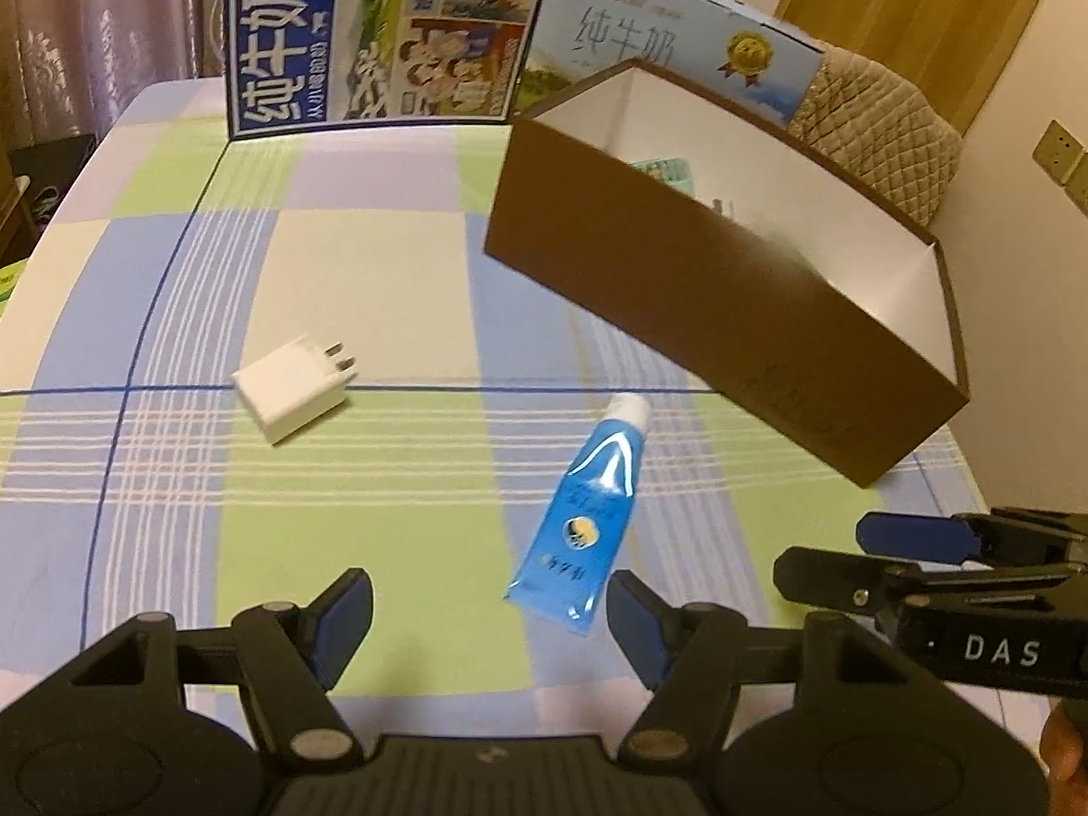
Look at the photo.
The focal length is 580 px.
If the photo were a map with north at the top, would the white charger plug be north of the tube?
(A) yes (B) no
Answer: A
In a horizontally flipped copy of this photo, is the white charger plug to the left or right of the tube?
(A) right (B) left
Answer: A
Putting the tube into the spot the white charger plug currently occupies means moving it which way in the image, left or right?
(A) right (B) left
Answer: B
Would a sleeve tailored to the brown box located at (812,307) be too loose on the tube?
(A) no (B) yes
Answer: B
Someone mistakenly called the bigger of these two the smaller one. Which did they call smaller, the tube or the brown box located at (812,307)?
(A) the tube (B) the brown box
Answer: B
